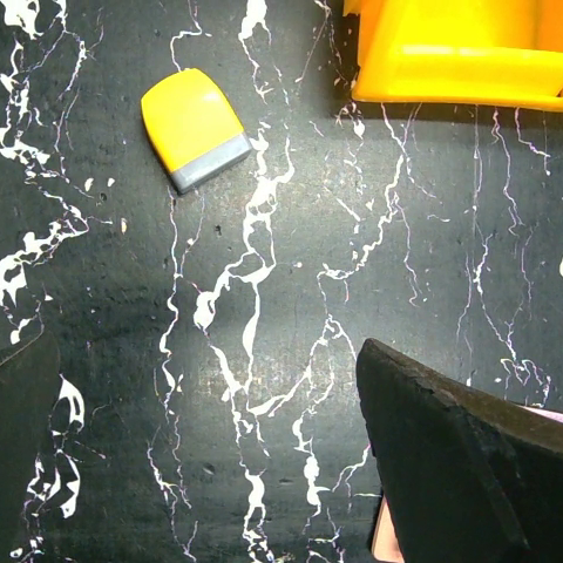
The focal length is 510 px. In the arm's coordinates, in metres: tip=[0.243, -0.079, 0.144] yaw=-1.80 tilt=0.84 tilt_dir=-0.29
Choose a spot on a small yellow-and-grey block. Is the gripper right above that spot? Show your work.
Small yellow-and-grey block: pixel (196, 129)
Spot straight below the gripper: (189, 308)
Error right in the image: about 0.002 m
Error up in the image: about 0.091 m
Image right, in the arm's axes = (cos(yaw), sin(yaw)) = (cos(-1.80), sin(-1.80)) = (-0.227, -0.974)
Image up, in the arm's axes = (-sin(yaw), cos(yaw)) = (0.974, -0.227)
Move = error right * image right + error up * image up = 0.002 * (-0.227, -0.974) + 0.091 * (0.974, -0.227) = (0.088, -0.023) m
Goal = tip + move = (0.243, -0.079) + (0.088, -0.023) = (0.331, -0.102) m
Distance to move = sqrt(0.088^2 + (-0.023)^2) = 0.091 m
Lined up (within 0.02 m)? 0.091 >= 0.02, so no
